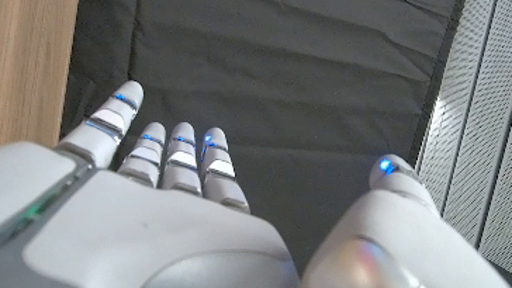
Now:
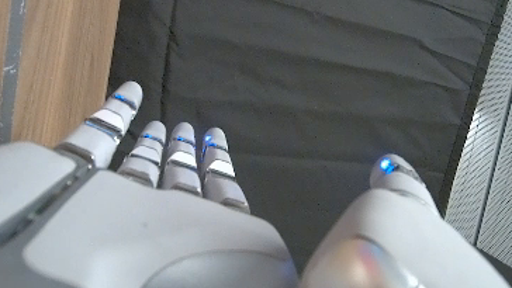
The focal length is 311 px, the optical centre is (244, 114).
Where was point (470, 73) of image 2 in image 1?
[431, 66]
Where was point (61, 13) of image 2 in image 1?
out of view
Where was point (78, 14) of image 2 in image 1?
[29, 0]
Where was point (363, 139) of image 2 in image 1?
[330, 129]
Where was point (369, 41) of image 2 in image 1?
[335, 33]
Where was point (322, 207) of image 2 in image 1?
[290, 194]
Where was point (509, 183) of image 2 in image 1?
[470, 170]
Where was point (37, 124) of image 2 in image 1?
out of view
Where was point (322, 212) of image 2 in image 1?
[290, 199]
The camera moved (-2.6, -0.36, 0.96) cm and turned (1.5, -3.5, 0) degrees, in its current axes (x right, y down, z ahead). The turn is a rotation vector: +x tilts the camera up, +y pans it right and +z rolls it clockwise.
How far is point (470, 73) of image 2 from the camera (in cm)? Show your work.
In image 1: (431, 66)
Lens distortion: small
Corrected for the turn = (431, 66) rotated by (-1.5, 3.5, 0) degrees = (457, 73)
Parallax in x = 457 - 470 = -13 px
Pixels from centre = 457 - 244 = 213 px
Depth = (focal length × move right - pixels from centre × move ahead) / parallax = (311 × (-2.6) - 213 × 0.96) / (-13) = (-808.6 - 204.48) / (-13) = -1013.08 / (-13) = 77.9 cm
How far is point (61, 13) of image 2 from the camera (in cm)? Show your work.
In image 1: out of view, so can't triangulate
Depth by eye ≈ 27.4 cm
